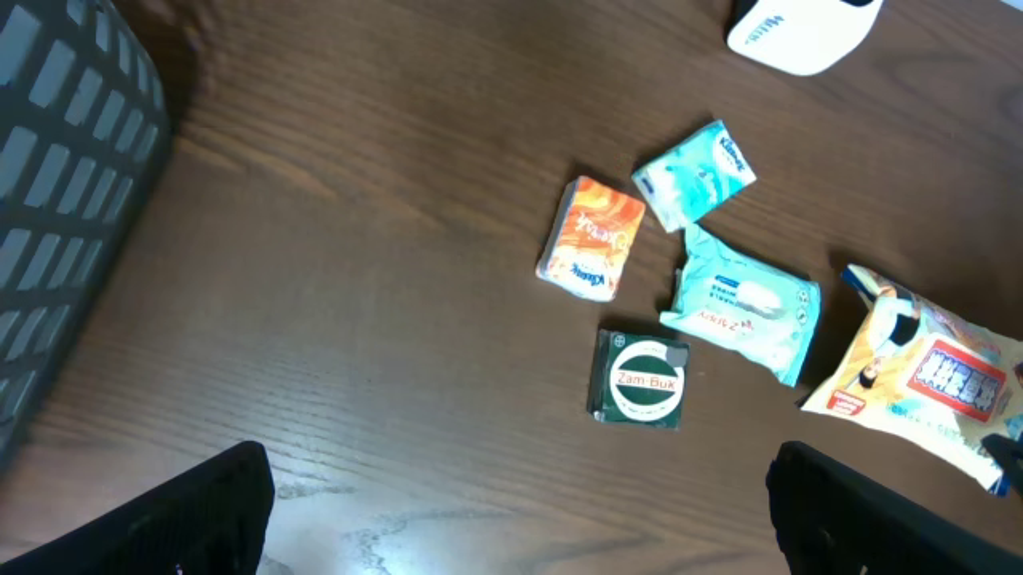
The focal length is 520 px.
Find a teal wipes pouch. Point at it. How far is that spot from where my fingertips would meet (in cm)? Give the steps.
Where the fingertips would meet: pixel (510, 472), depth ≈ 9.5 cm
Teal wipes pouch: pixel (747, 305), depth ≈ 37.0 cm
Forward = object depth - fingertip depth = 37.0 - 9.5 = 27.5 cm
Right of the fingertips ≈ 16.6 cm
Down from the fingertips ≈ -2.1 cm
Straight-line distance = √(forward² + right² + down²) = √(27.5² + 16.6² + (-2.1)²) = 32.2 cm
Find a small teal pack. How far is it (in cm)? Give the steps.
Pixel: (691, 181)
Opposite edges: (651, 205), (738, 149)
Span in pixels = √((738 - 651)² + (205 - 149)²) = 103 px
Actual span ≈ 7.6 cm
Distance = focal length × actual span / span in pixels = 520 × 7.6 / 103 = 38.4 cm
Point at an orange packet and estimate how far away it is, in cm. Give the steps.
Pixel: (598, 218)
Opposite edges: (572, 290), (610, 189)
Span in pixels = √((610 - 572)² + (290 - 189)²) = 108 px
Actual span ≈ 7.4 cm
Distance = focal length × actual span / span in pixels = 520 × 7.4 / 108 = 35.6 cm
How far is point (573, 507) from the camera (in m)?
0.37
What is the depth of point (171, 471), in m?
0.32
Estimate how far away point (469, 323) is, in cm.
35.9
